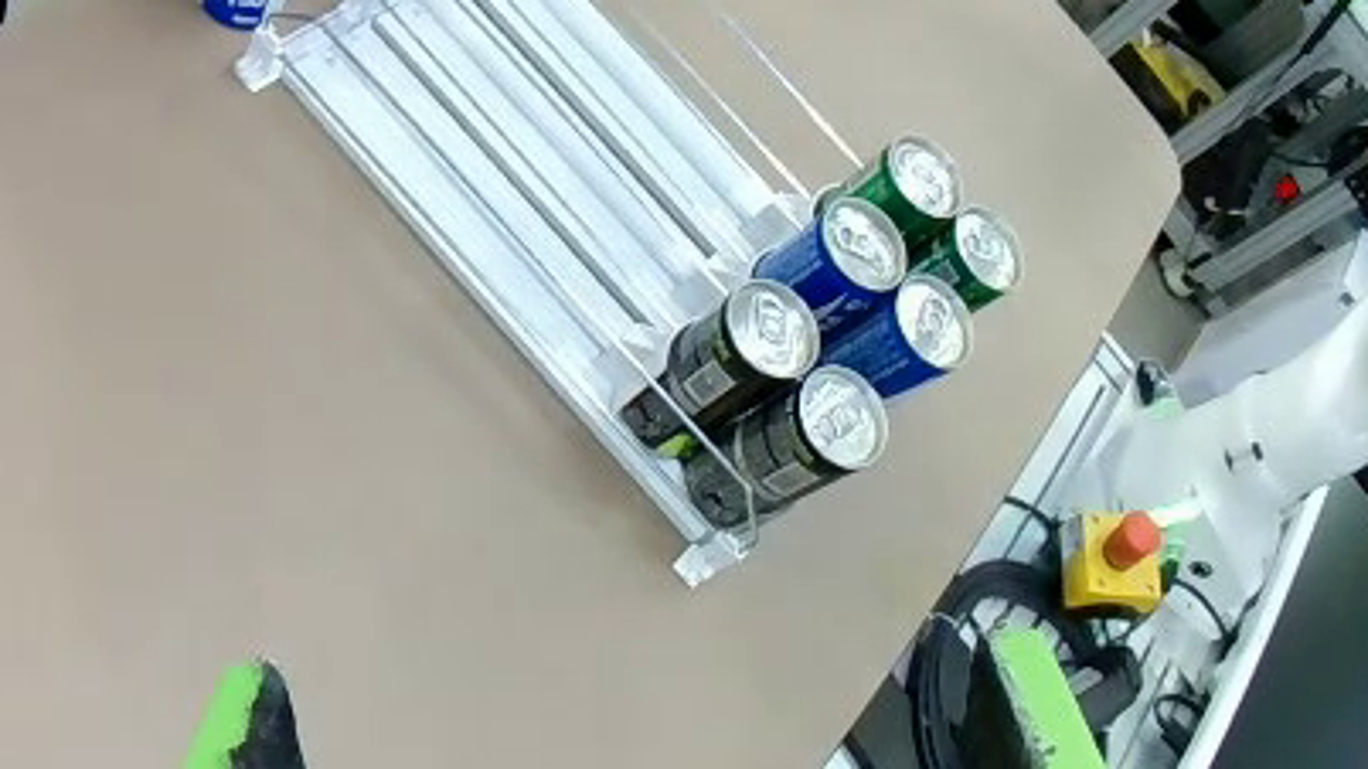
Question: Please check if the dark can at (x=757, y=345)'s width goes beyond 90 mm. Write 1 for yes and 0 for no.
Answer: 0

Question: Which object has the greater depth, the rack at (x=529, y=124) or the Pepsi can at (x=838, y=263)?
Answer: The rack.

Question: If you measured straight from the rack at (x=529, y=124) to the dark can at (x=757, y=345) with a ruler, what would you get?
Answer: 223 mm.

